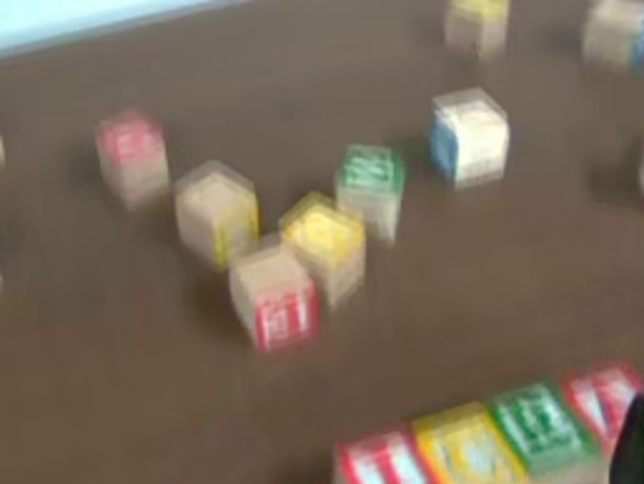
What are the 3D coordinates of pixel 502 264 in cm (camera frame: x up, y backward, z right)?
(-1.0, -43.6, 8.8)

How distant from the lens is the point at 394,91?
0.550m

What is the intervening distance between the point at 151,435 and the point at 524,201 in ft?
0.793

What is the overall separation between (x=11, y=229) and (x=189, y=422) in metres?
0.168

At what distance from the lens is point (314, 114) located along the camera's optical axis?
1.745 feet

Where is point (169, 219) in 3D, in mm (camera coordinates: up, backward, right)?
(12, -451, -86)

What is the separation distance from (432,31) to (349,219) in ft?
0.838

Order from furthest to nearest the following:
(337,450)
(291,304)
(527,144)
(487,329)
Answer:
(527,144) → (487,329) → (291,304) → (337,450)

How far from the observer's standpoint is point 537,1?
64.6 cm

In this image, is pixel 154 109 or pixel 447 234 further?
pixel 154 109

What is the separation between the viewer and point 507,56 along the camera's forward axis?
0.587m

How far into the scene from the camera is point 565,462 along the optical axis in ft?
1.051

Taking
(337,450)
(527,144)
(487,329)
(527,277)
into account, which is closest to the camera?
(337,450)

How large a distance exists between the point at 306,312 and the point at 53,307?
12.8 centimetres

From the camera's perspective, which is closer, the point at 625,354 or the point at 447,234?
the point at 625,354

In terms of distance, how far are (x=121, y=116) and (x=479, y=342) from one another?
27.2 centimetres

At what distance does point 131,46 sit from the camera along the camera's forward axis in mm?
594

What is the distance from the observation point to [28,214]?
45.1 centimetres

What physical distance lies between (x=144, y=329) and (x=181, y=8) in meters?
0.338

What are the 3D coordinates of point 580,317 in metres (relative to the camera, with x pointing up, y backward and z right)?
(-0.034, -0.411, 0.116)

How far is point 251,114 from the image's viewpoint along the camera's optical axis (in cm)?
53.1

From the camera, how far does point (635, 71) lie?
573mm
